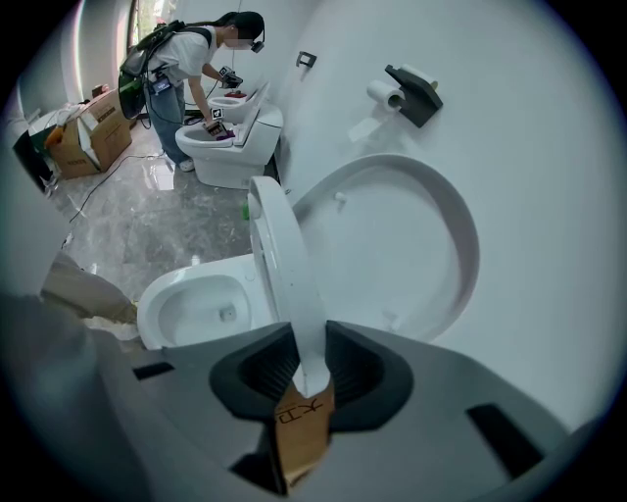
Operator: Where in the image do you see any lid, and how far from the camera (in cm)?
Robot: <402, 246>, 20.5 cm
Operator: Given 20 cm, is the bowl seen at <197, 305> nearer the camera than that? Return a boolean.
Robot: false
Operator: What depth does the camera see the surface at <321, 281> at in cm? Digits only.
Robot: 34.2
